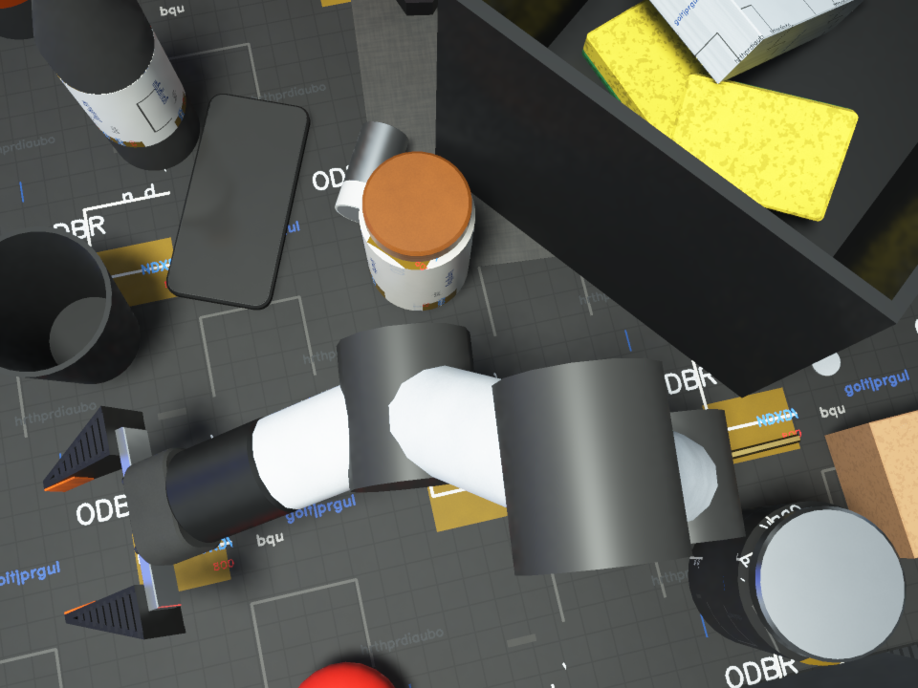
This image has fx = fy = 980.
**Give me the range from the camera to the jar near x=417, y=229. [inches] Roughly is fine. Format: JSON**
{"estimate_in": 21}

**Relative to the spot at x=807, y=616, how far back does the sponge near x=766, y=141 sit in inches? Roughly is fine. Format: JSON**
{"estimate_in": 4}

**Give the 3D distance separating the sponge near x=766, y=141 and the phone near x=239, y=202. [inches] Roughly is fine. Format: JSON**
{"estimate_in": 14}

